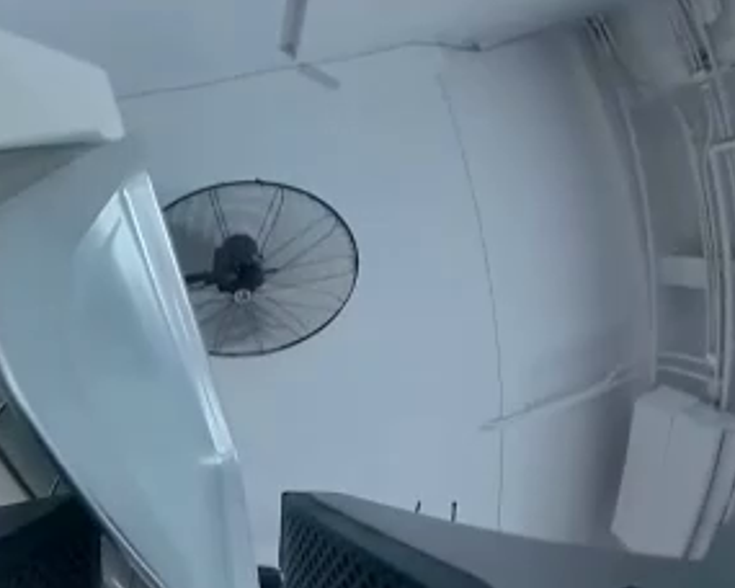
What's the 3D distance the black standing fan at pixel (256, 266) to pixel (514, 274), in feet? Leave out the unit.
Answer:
4.2
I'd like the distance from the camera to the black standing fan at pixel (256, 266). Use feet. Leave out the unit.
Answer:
4.2
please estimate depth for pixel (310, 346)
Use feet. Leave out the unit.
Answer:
5.6
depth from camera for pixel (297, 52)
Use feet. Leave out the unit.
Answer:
4.7
